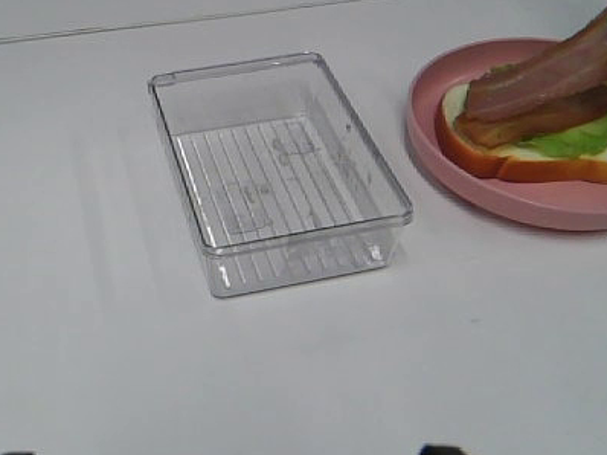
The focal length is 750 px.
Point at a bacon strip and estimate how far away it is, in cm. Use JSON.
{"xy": [584, 61], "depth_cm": 49.1}
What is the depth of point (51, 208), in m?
0.53
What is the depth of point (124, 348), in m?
0.45
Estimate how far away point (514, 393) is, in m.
0.43
